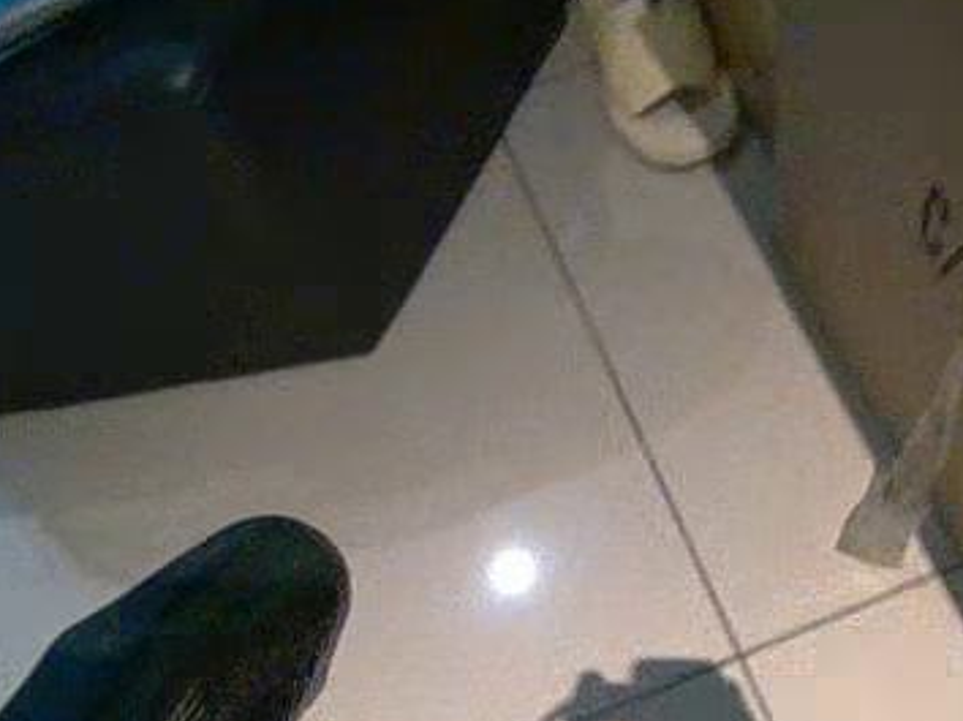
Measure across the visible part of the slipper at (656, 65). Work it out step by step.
Physical span ≈ 8.8 cm
Edges: (606, 87), (711, 42)
Apparent span = √((711 - 606)² + (87 - 42)²) = 114 px
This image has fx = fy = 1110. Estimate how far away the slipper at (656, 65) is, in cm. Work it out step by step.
Depth = focal length · physical span / apparent span = 1110 · 8.8 / 114 = 85.7 cm
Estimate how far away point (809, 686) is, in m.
0.713
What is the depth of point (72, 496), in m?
0.874
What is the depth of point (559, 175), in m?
0.907
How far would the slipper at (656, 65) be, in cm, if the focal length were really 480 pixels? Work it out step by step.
Depth = focal length · physical span / apparent span = 480 · 8.8 / 114 = 37.1 cm
